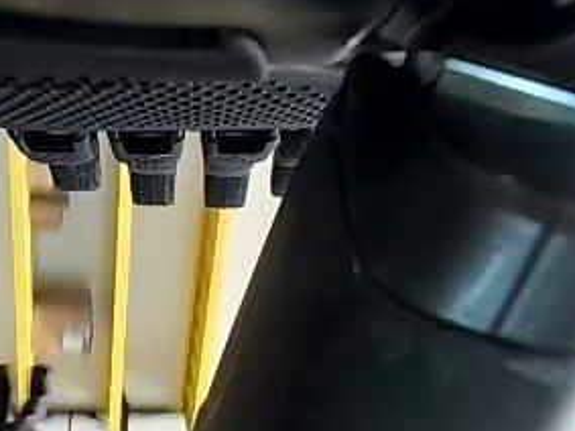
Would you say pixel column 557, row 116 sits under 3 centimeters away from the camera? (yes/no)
no
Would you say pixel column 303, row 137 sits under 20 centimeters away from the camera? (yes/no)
yes
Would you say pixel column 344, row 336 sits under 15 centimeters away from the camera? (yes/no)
yes
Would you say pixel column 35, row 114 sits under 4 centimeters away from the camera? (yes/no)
no
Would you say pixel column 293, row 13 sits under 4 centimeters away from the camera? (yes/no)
no
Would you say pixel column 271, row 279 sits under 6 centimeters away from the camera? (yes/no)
no
